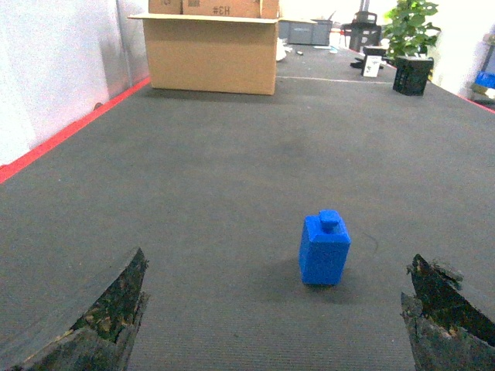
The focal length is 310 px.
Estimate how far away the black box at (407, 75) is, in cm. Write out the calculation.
Actual size ≈ 12.6 cm
Endpoints: (396, 74), (427, 77)
Apparent size = √((427 − 396)² + (77 − 74)²) = 31 px
Depth = focal length × actual size / apparent size = 310 × 12.6 / 31 = 126.0 cm
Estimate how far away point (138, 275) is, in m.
0.094
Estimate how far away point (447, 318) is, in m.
0.081
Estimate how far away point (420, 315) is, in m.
0.091
